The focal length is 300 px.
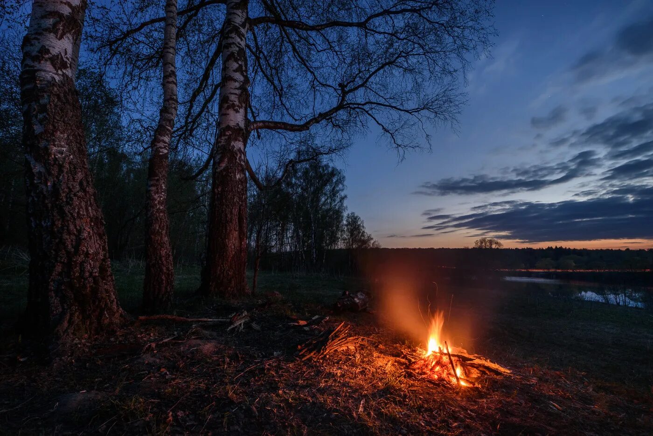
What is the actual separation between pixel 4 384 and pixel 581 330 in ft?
42.1

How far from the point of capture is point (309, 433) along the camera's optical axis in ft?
6.47

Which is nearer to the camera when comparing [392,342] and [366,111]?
[392,342]

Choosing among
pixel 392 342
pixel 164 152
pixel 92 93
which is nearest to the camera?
pixel 392 342

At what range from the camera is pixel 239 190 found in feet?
18.6

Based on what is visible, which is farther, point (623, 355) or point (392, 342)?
point (623, 355)

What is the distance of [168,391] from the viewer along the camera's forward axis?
7.34 feet

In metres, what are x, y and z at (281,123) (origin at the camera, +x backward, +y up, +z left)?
(-6.94, 2.18, 1.04)

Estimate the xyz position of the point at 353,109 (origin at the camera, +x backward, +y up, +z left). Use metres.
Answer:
(-7.94, 2.85, -0.72)

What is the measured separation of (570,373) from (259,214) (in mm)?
7498

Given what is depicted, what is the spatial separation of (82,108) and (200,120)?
2.42 meters

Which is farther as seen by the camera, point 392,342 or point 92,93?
point 92,93

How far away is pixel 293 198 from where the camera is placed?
22.1m

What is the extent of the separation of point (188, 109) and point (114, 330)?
19.9 feet

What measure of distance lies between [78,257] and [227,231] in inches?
99.0

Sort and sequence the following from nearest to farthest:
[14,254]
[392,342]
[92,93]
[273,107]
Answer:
[392,342] → [92,93] → [273,107] → [14,254]

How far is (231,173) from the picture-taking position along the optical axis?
18.3ft

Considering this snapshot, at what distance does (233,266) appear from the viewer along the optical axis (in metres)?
5.54

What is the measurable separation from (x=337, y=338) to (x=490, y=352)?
14.7 feet

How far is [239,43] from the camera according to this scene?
5.91 meters

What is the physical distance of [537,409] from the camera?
8.63 feet

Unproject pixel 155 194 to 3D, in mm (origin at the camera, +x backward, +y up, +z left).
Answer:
(-4910, 380, 2784)

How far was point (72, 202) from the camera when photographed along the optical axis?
310cm
